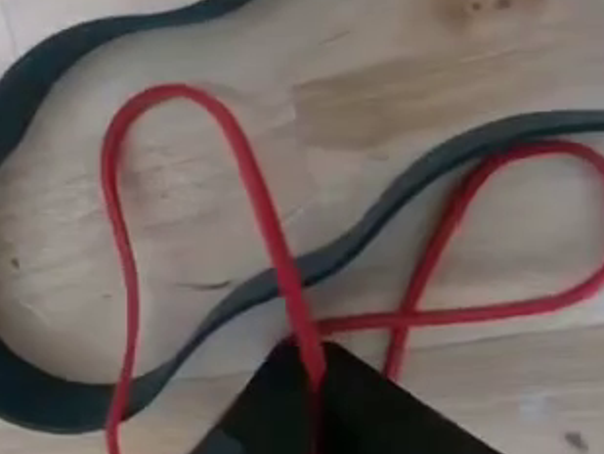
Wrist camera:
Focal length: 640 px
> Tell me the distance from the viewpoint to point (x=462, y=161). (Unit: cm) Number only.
9.6
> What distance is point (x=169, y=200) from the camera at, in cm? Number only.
10.6
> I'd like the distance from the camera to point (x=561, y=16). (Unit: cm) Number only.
9.3
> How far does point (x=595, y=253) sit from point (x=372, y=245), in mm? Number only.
35
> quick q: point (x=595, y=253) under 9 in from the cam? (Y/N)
Y
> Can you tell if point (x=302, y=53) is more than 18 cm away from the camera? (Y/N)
N
